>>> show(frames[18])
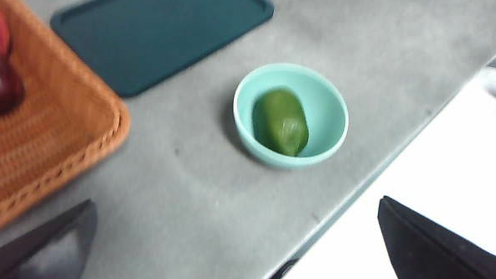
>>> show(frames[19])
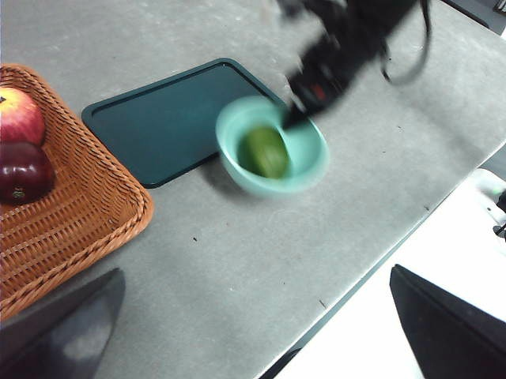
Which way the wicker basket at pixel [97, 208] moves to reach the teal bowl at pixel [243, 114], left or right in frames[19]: right.
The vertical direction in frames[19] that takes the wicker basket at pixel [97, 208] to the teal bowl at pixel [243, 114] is up.
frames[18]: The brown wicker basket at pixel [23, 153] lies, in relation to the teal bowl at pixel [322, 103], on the left side of it in the image.
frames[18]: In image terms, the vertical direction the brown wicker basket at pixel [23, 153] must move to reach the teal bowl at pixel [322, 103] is up.
